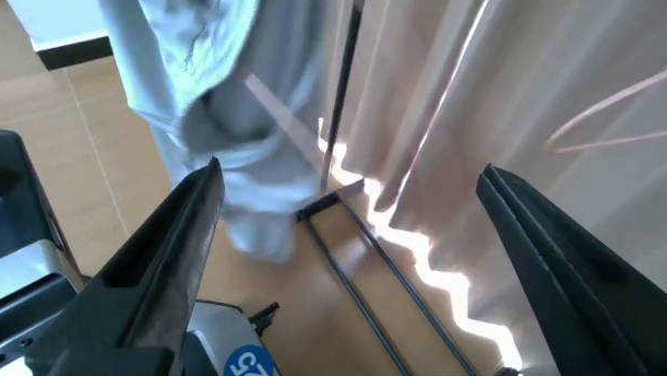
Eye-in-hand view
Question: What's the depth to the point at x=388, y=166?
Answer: 109.4 cm

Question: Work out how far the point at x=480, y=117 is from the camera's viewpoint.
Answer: 71.3 cm

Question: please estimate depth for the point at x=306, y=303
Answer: 104.9 cm

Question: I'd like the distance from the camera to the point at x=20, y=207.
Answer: 42.0 cm

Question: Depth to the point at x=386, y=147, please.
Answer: 105.4 cm

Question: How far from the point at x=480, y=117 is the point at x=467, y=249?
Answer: 41.3 cm

